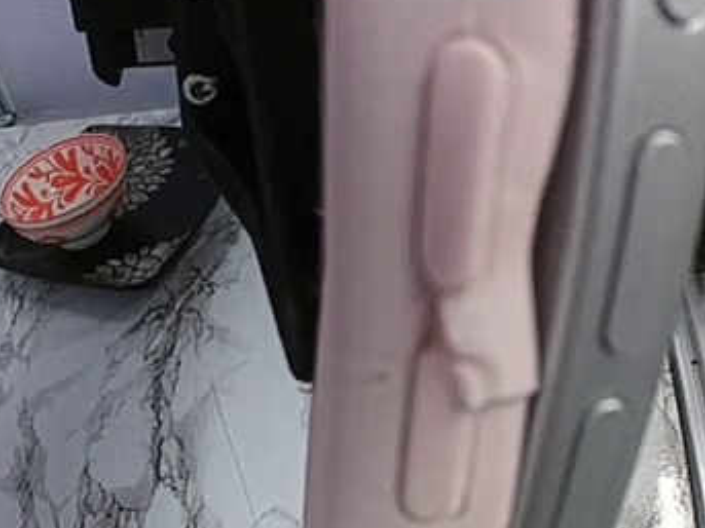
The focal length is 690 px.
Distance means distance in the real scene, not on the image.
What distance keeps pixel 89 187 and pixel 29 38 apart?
0.32 m

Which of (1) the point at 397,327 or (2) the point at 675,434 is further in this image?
(2) the point at 675,434

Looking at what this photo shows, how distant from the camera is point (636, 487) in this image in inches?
13.63

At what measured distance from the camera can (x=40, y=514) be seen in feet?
1.25

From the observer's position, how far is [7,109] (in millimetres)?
814

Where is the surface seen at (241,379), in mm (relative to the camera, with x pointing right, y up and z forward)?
(-71, -74, 439)

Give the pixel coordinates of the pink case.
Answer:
(424,268)

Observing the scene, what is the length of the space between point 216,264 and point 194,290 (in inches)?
1.14

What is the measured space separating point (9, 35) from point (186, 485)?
2.066 ft

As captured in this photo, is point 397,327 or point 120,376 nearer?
point 397,327

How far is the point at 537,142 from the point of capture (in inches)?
1.74

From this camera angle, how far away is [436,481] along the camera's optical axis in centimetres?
5.2

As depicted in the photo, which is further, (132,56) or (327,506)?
(132,56)

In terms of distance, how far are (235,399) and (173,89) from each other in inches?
18.14

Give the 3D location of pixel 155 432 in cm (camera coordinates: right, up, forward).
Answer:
(-12.5, -10.6, 41.8)

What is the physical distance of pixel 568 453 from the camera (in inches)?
1.98

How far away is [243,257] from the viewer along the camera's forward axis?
51.8 cm

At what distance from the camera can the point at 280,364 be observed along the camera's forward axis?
444 millimetres
